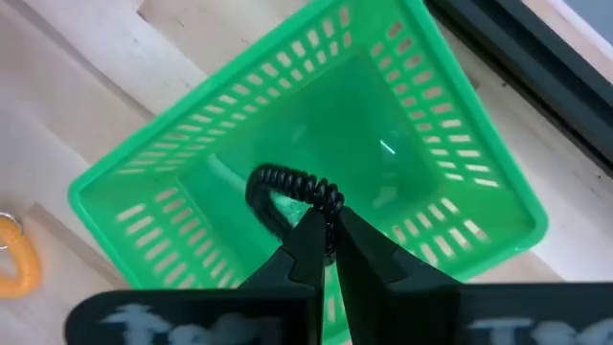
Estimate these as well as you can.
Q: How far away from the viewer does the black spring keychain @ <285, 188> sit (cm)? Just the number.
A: 11.4
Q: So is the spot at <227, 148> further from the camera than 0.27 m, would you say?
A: No.
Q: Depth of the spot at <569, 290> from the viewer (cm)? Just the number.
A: 3.5
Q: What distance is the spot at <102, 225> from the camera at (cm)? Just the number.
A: 13.0
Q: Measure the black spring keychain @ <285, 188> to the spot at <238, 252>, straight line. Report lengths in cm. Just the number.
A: 8.5
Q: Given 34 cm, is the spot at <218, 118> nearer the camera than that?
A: Yes.
